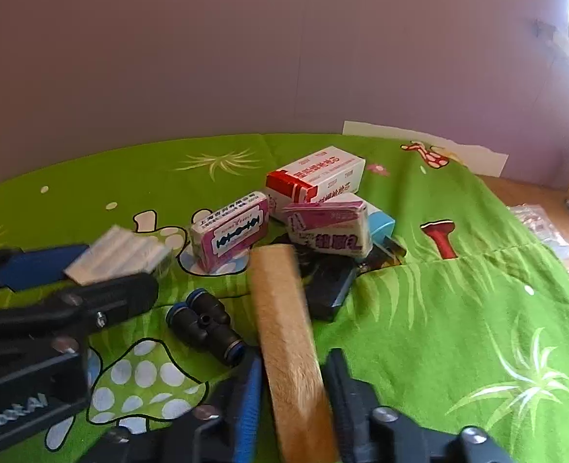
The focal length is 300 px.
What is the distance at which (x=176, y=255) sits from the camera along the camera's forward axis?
0.554ft

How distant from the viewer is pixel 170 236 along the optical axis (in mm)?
181

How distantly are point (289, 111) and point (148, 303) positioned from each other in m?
0.26

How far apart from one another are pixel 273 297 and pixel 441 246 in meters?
0.14

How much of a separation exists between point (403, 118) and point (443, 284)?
244 millimetres

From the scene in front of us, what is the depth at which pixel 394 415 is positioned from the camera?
6.9 cm

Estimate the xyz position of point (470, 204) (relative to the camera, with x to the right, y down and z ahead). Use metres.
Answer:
(0.169, -0.030, 0.238)

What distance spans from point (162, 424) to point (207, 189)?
17.0 cm

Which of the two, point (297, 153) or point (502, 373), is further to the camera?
point (297, 153)

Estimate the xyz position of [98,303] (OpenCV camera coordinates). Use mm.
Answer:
(-62, 21, 83)

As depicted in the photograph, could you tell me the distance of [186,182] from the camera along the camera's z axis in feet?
0.76

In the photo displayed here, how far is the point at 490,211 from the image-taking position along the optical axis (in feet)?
0.75

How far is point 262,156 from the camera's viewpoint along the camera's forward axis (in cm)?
26.7

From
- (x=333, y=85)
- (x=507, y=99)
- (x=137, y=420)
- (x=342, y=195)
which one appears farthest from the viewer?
(x=507, y=99)

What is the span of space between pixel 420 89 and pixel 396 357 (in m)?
0.31

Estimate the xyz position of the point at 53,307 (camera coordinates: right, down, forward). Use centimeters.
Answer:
(-6.6, 1.9, 6.5)

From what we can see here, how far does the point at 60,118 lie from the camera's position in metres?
0.24

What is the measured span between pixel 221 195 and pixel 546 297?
25.8 cm

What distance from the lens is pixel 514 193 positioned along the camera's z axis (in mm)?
376

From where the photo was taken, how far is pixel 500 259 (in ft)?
0.60

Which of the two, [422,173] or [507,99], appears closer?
[422,173]

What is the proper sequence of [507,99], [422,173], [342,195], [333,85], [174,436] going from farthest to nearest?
[507,99] → [333,85] → [422,173] → [342,195] → [174,436]
